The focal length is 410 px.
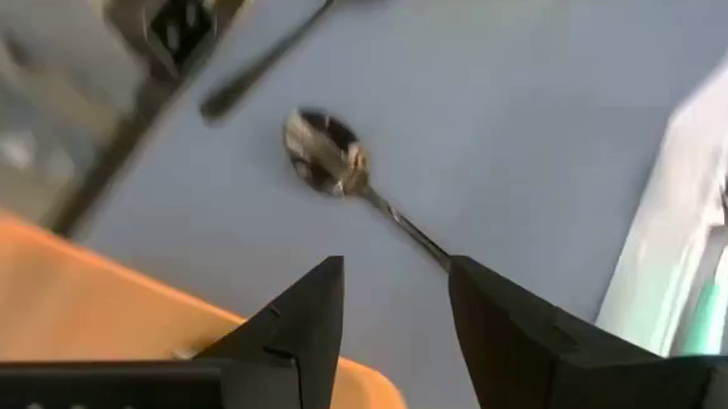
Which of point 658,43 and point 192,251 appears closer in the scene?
point 192,251

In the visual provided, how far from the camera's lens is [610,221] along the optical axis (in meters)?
0.22

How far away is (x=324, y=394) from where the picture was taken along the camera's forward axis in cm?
8.0

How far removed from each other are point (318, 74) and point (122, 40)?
0.11 metres

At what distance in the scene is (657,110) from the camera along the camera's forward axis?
24.0 centimetres

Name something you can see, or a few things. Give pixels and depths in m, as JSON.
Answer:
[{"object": "dark-handled spoon", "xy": [334, 155], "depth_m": 0.229}]

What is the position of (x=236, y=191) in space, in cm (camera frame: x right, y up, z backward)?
(-7.0, 0.7, -22.2)

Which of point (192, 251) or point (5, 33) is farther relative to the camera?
point (5, 33)

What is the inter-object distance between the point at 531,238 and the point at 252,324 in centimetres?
18.3

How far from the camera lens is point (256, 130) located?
23.4 centimetres

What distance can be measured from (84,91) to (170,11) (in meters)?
0.08

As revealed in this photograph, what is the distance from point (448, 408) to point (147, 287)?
6.22 inches

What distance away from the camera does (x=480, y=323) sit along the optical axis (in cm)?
8.5

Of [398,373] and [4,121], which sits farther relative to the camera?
[4,121]

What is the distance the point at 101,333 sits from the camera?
19.5 centimetres

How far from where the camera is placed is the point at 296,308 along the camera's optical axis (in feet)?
0.24

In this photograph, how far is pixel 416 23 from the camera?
0.26 m

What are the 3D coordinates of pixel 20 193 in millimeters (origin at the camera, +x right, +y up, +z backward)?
(-187, 6, -221)
